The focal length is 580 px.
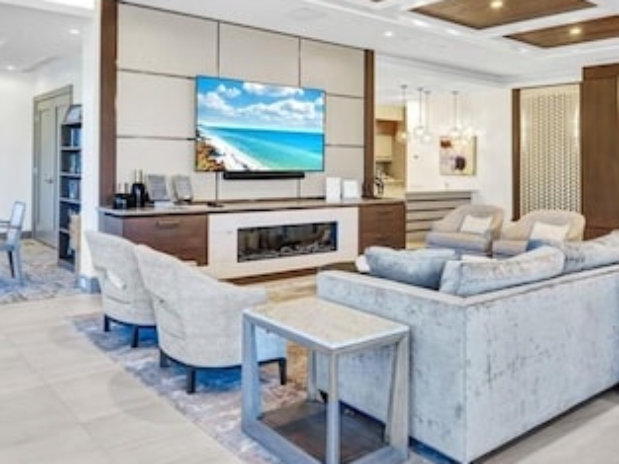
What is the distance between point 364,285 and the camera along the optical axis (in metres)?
3.11

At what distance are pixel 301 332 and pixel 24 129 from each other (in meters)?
8.78

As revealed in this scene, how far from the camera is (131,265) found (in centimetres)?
400

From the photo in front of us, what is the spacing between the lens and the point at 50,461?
274 cm

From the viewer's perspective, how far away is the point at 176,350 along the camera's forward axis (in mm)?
3530

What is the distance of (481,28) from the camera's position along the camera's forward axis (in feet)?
23.7

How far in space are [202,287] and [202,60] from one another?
3751mm

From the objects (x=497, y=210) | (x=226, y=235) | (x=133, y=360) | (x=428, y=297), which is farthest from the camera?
(x=497, y=210)

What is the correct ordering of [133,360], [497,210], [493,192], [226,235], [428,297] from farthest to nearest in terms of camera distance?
[493,192] → [497,210] → [226,235] → [133,360] → [428,297]

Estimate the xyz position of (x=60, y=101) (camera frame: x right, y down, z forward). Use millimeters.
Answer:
(-3740, -1964, 8322)

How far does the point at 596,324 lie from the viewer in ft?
11.2

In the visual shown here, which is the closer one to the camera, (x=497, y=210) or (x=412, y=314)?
(x=412, y=314)

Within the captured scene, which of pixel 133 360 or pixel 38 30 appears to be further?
pixel 38 30

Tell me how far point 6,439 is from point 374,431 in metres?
1.82

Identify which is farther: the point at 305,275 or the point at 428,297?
the point at 305,275

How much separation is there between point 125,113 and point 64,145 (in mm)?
2668

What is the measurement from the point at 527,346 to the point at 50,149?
8.01m

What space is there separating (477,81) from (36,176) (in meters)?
7.94

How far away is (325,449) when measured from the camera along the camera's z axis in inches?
107

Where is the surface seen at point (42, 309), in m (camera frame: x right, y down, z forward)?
(-2.44, 0.68, 5.29)

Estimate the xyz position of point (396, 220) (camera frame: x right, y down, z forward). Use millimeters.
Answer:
(1148, -192, 7850)

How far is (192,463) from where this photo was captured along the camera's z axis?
9.06 ft

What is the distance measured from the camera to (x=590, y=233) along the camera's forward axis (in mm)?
9665
